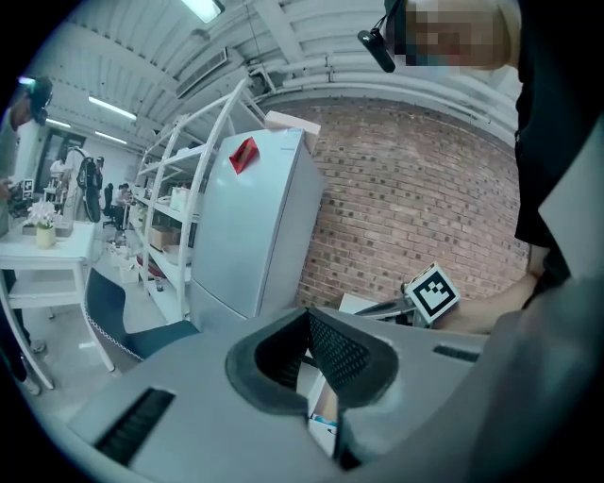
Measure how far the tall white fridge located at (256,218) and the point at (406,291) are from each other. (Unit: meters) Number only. 0.529
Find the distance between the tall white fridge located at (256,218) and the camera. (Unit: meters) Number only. 0.549
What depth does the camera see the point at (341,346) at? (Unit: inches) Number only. 2.7
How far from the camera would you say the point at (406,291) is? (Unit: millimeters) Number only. 196
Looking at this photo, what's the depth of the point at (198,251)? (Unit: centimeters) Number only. 67.4
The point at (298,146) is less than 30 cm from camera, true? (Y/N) N
